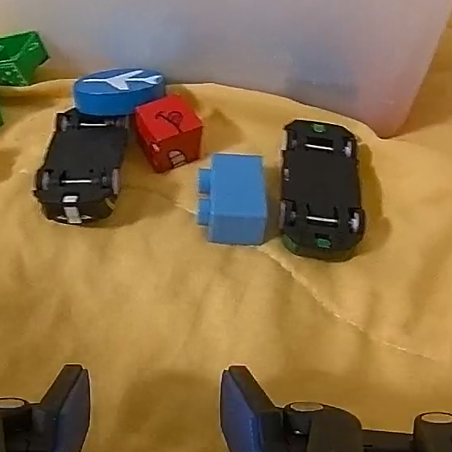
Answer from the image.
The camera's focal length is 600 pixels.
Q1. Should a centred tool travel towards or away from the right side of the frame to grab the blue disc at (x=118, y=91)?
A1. away from

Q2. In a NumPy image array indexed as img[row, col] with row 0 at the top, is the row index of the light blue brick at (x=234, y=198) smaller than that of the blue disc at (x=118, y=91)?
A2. no

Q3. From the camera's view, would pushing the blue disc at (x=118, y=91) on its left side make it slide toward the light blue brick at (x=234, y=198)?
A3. yes

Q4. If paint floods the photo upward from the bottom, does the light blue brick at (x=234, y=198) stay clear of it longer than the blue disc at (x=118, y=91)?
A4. no

